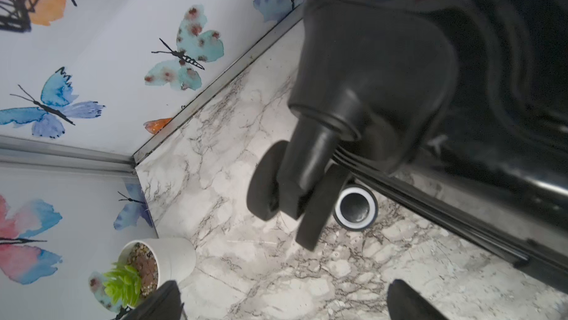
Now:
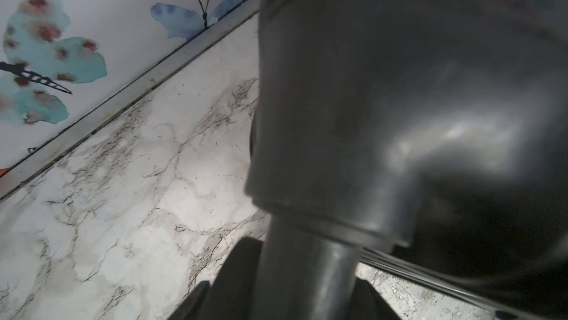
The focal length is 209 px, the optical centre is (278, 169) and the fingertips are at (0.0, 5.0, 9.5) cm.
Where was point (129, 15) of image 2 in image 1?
[239, 9]
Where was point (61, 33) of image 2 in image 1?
[202, 29]
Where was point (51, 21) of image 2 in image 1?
[198, 22]
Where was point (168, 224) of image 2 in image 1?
[251, 162]
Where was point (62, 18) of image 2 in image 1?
[203, 19]
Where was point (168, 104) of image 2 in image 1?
[259, 75]
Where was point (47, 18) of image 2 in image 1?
[196, 20]
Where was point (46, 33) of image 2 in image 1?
[195, 30]
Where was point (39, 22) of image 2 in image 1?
[192, 24]
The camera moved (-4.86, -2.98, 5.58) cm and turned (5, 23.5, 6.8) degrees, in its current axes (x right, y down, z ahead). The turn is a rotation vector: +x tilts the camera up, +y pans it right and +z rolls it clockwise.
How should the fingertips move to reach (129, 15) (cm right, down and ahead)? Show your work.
Same point in image 1: (239, 9)
Lens distortion: small
With the camera's turn undone = (239, 9) rotated by (-5, -23.5, -6.8) degrees = (121, 20)
Parallax in x = 121 - 129 = -8 px, too small to triangulate
Estimated depth ~ 20.4 cm
Right of the camera ~ -14.6 cm
Down from the camera ~ -14.2 cm
Offset = (right, down, depth) - fingertips = (-14.6, -14.2, 20.4) - (0.0, 5.0, 9.5) = (-14.6, -19.2, 10.9) cm
If I closed now, would that point be between the fingertips? no
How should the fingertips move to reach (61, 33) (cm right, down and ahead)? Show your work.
Same point in image 1: (202, 29)
Lens distortion: small
With the camera's turn undone = (202, 29) rotated by (-5, -23.5, -6.8) degrees = (68, 35)
Parallax in x = 68 - 61 = 7 px, too small to triangulate
Estimated depth ~ 18.3 cm
Right of the camera ~ -19.0 cm
Down from the camera ~ -11.2 cm
Offset = (right, down, depth) - fingertips = (-19.0, -11.2, 18.3) - (0.0, 5.0, 9.5) = (-19.0, -16.2, 8.8) cm
If I closed now, would that point be between the fingertips? no
